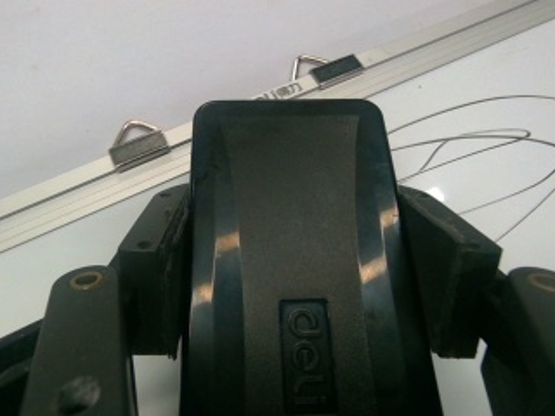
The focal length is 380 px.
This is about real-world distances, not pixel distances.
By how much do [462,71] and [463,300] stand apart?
11.3 centimetres

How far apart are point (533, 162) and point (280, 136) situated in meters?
0.10

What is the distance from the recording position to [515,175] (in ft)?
0.43

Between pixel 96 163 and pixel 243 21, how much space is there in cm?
9.4

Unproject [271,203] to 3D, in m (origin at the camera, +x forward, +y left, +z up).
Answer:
(0.078, 0.001, 0.001)

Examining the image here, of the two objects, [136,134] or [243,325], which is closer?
[243,325]

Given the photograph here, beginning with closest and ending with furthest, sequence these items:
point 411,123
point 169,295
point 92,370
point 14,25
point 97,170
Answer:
point 92,370 < point 169,295 < point 97,170 < point 411,123 < point 14,25

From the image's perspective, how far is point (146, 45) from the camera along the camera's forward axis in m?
0.16

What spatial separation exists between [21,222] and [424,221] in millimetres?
111

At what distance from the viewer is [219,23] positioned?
0.16 metres

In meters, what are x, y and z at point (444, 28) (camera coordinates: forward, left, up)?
(0.152, -0.065, 0.071)

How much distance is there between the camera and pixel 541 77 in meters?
0.15

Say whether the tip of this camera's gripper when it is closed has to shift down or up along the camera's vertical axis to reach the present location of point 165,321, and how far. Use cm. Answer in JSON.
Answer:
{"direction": "down", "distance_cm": 1.8}

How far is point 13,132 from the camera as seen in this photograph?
5.36 inches

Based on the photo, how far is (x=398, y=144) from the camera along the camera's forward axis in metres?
0.13

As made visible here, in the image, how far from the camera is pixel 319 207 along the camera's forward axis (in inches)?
3.09

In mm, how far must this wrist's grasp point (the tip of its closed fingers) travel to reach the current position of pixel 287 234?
37

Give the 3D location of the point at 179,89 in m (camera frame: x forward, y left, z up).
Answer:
(0.148, 0.039, 0.047)

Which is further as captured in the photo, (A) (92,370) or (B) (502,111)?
(B) (502,111)

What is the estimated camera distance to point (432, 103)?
0.14 metres

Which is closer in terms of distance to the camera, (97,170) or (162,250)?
(162,250)

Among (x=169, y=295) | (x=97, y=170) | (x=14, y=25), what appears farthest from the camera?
(x=14, y=25)

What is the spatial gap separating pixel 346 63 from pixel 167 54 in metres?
0.07

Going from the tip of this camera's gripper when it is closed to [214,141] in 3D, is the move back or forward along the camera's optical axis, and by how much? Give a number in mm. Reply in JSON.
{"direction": "back", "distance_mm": 28}

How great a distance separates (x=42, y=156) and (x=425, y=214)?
130mm

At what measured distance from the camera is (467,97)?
14.4 centimetres

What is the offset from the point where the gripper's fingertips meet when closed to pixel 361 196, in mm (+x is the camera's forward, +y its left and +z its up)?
(-31, -16, 4)
